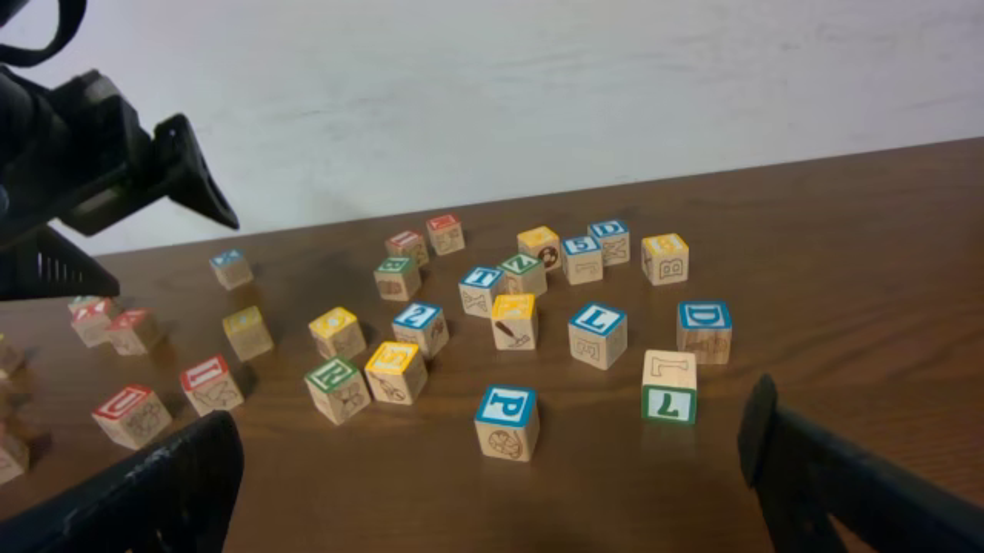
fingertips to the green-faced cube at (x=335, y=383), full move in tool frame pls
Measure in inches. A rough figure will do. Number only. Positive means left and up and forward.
+4, -5, +8

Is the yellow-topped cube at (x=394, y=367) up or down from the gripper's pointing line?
down

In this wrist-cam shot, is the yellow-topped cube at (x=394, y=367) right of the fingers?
no

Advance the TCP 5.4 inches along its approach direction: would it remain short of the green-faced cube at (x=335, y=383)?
yes

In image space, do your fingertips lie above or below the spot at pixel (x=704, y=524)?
above

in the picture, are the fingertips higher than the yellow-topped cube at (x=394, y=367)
no

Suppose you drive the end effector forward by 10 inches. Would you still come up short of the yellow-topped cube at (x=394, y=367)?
no

